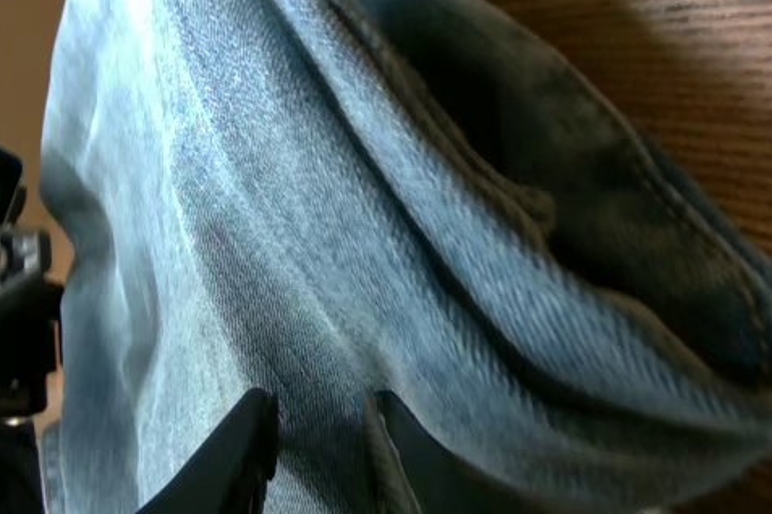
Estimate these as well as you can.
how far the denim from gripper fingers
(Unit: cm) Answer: 3.8cm
